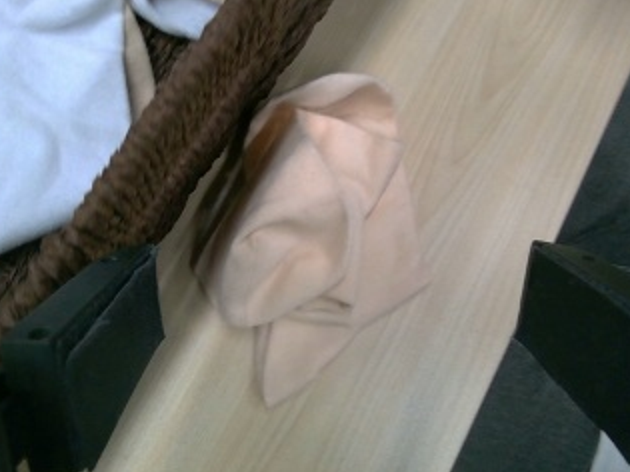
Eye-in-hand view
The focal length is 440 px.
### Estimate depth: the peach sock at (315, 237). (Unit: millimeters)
Around 208mm

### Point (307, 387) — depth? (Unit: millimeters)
Around 205mm

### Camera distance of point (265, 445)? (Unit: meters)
Around 0.198m

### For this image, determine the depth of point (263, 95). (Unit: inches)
Around 7.9in

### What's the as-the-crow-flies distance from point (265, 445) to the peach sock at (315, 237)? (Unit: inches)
Around 3.9in

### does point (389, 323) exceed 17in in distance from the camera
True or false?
False

